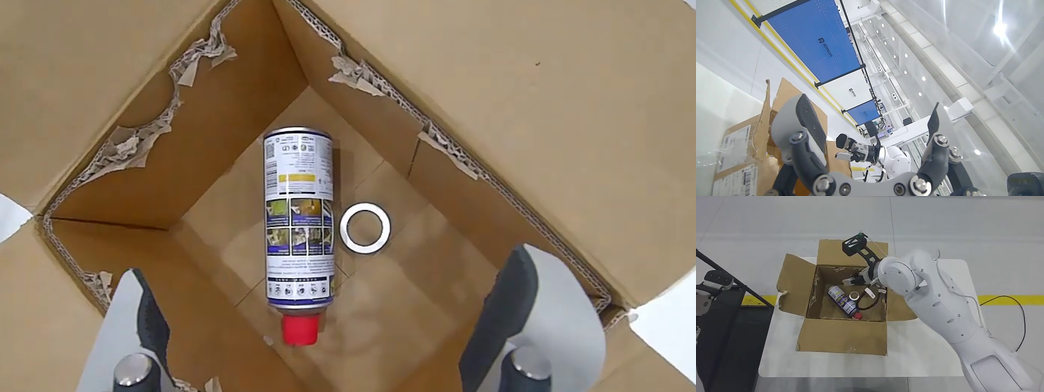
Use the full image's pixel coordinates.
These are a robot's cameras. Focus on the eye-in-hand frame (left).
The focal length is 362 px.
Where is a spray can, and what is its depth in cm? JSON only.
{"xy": [297, 219], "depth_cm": 31.7}
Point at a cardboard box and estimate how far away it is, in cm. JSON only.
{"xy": [506, 26], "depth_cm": 18.8}
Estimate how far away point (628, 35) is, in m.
0.171
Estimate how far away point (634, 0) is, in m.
0.168
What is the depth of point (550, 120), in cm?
18.8
